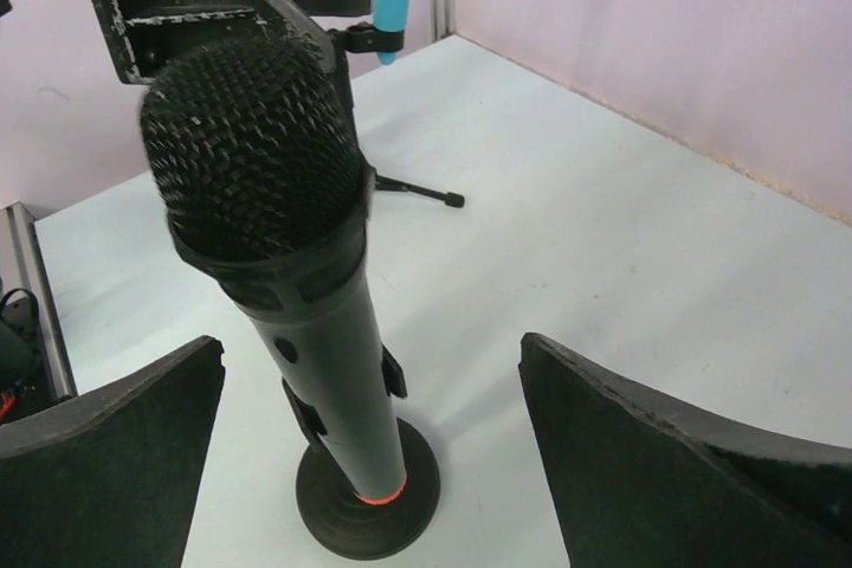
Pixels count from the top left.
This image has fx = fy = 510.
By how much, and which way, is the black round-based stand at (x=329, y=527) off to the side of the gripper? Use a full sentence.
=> Compared with the fingertips, the black round-based stand at (x=329, y=527) sits off to the side by 3.1 centimetres left.
